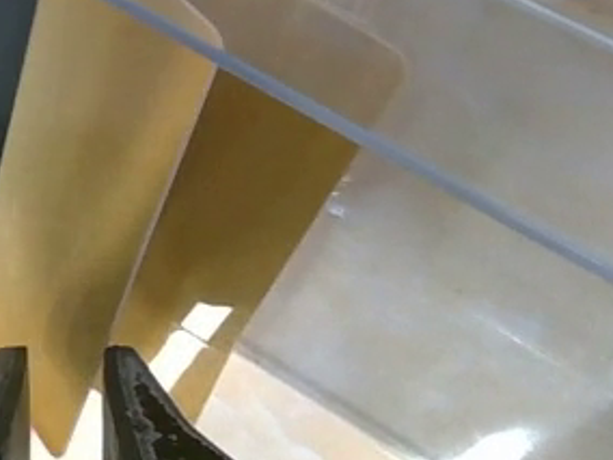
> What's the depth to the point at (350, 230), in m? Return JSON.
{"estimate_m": 0.178}
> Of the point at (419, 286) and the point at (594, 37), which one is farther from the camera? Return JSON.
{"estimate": "point at (419, 286)"}
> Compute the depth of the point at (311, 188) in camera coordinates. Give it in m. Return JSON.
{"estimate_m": 0.169}
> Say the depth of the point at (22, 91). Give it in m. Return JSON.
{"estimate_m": 0.141}
